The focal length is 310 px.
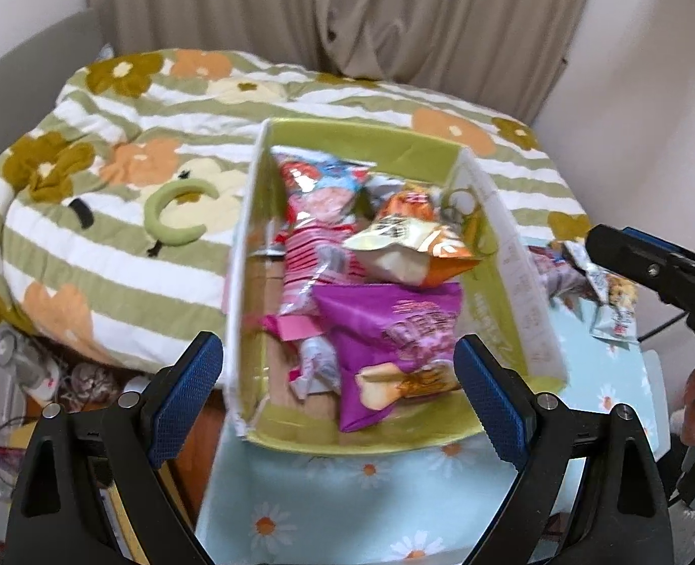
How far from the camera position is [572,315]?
1.286 feet

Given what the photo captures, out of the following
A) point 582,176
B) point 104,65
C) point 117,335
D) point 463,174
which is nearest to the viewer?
point 463,174

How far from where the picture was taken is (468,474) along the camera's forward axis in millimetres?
261

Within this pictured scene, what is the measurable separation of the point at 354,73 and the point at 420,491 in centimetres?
125.8

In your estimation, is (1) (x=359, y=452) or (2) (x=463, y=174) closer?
(1) (x=359, y=452)

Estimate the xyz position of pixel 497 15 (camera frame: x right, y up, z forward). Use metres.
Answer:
(0.657, 1.099, 0.830)

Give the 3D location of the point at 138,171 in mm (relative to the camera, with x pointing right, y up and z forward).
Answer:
(-535, 272, 629)

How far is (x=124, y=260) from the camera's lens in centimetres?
51.1

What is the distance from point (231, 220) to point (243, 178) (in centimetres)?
12.8

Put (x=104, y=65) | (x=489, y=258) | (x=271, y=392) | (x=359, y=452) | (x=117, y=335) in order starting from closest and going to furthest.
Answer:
(x=359, y=452) → (x=271, y=392) → (x=489, y=258) → (x=117, y=335) → (x=104, y=65)

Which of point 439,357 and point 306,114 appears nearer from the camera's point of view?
point 439,357

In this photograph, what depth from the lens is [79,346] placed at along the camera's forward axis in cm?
49.2

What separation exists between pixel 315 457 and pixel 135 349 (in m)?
0.44

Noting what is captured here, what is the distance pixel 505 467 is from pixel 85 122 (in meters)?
1.14

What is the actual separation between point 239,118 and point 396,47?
2.404 feet

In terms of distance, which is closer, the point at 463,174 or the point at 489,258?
the point at 489,258

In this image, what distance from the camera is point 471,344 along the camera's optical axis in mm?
105

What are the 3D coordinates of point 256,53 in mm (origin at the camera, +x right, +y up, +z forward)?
(-390, 968, 1028)

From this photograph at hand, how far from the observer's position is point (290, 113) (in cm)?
80.5

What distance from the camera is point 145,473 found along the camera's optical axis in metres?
0.05

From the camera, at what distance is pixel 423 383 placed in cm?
22.3

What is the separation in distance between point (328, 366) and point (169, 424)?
0.584 feet

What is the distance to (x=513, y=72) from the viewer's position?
3.434ft
